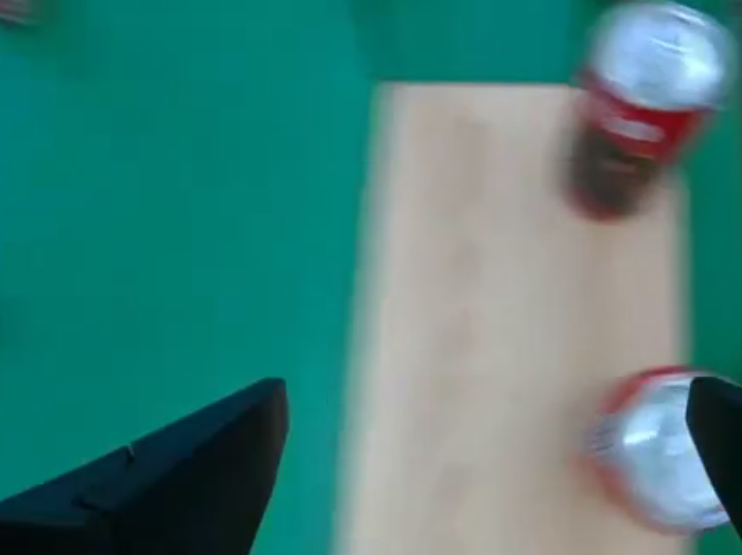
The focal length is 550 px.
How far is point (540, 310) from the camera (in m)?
0.351
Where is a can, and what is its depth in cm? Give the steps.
Location: (657, 69)
Edges: (582, 94), (695, 129)
Size in pixels = √((695 − 582)² + (129 − 94)²) = 118 px
True size ≈ 5.6 cm
Depth = focal length × true size / size in pixels = 550 × 5.6 / 118 = 26.1 cm
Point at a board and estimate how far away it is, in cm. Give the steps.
Location: (519, 300)
Edges: (354, 344), (682, 344)
Size in pixels = 682 − 354 = 328 px
True size ≈ 22.5 cm
Depth = focal length × true size / size in pixels = 550 × 22.5 / 328 = 37.7 cm
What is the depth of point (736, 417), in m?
0.092
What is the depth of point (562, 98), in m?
0.387
